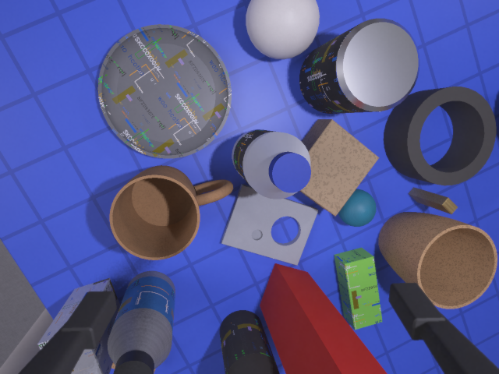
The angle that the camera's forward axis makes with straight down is 14 degrees.
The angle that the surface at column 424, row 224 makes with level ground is 87 degrees.
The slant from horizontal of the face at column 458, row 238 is 84 degrees.
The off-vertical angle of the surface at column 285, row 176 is 90 degrees.
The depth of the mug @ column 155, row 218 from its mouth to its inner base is 8.7cm.
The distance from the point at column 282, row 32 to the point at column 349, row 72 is 7.5cm.
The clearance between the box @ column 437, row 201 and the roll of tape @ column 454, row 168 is 1.1cm.
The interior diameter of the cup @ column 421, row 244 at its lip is 8.2cm.
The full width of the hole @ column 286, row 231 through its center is 3.5cm.
